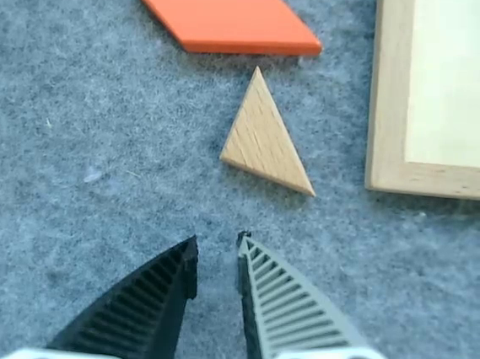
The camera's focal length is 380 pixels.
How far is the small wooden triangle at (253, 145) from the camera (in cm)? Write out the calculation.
True span ≈ 2.4 cm
Endpoints: (221, 160), (286, 130)
Span in the image = √((286 - 221)² + (160 - 130)²) = 72 px
Depth = focal length · true span / span in the image = 380 · 2.4 / 72 = 12.7 cm
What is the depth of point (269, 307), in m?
0.096
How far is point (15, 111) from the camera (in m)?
0.154
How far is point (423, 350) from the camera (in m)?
0.123
